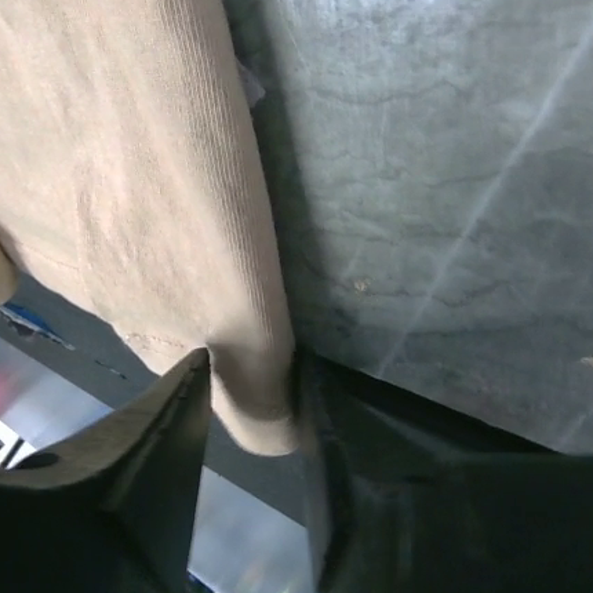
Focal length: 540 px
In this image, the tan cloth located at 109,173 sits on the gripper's left.
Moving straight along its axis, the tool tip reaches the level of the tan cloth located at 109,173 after thirty millimetres.
